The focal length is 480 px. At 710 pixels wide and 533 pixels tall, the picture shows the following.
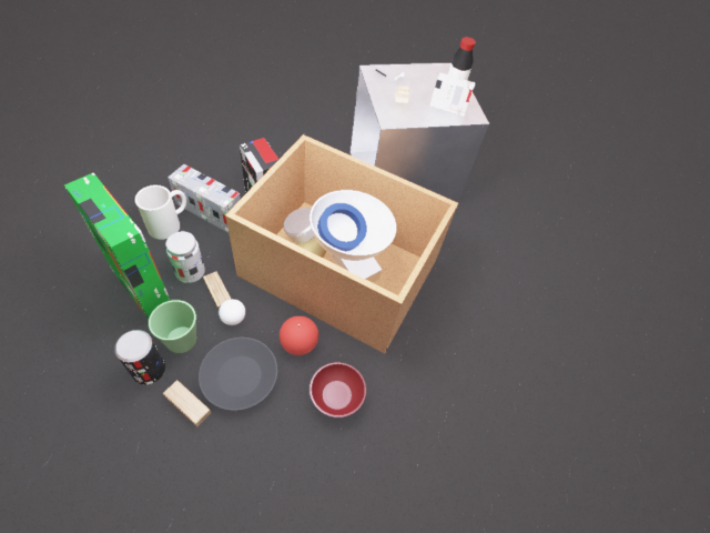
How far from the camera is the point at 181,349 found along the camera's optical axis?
1010 millimetres

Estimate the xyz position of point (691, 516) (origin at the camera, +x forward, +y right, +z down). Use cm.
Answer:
(93.6, 65.7, 48.8)

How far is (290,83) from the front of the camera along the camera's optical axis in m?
1.61

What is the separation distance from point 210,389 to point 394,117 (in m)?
0.72

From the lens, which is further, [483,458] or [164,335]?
[164,335]

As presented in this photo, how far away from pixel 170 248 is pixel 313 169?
15.36 inches

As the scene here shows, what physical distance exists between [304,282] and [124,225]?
0.36m

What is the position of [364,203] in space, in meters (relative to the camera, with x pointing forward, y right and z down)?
(1.094, 0.022, -0.143)

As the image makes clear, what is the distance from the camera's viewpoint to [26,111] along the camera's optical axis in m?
1.42

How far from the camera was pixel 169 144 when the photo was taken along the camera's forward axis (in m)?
1.39

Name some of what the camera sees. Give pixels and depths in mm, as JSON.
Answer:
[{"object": "cup", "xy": [174, 325], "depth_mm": 1050}, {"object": "bowl", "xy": [347, 228], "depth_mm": 1097}, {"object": "can", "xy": [298, 225], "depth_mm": 1118}, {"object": "plate", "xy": [237, 373], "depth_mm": 1012}]

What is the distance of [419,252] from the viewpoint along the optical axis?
4.012 ft

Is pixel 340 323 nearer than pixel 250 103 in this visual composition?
Yes

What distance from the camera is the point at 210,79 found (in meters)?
1.58

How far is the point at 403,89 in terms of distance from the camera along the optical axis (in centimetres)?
112.1

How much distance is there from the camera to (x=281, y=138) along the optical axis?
145.2 cm

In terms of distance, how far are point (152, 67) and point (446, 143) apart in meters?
1.06

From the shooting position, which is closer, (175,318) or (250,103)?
(175,318)
